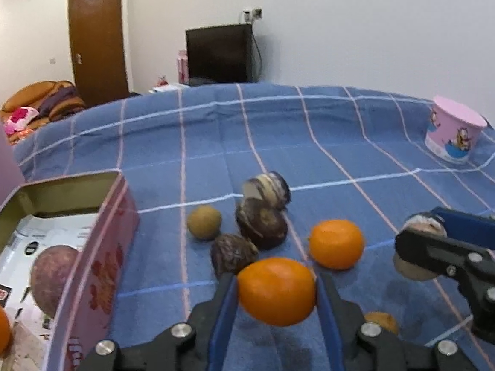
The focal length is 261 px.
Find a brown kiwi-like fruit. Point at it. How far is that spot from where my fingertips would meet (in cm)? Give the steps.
Where the fingertips would meet: pixel (276, 283), depth ~ 13.1 cm
Brown kiwi-like fruit: pixel (203, 223), depth ~ 19.2 cm
Ahead = object depth - fingertip depth = 19.2 - 13.1 = 6.1 cm
Right of the fingertips ~ -5.4 cm
Down from the fingertips ~ -2.9 cm
Straight-line distance = sqrt(ahead**2 + right**2 + down**2) = sqrt(6.1**2 + (-5.4)**2 + (-2.9)**2) = 8.6 cm
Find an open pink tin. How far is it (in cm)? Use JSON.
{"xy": [109, 248], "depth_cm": 15.3}
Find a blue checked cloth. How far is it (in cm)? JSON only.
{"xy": [369, 146], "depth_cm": 35.7}
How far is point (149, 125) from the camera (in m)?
0.317
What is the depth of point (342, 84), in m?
1.169
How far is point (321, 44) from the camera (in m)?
1.126
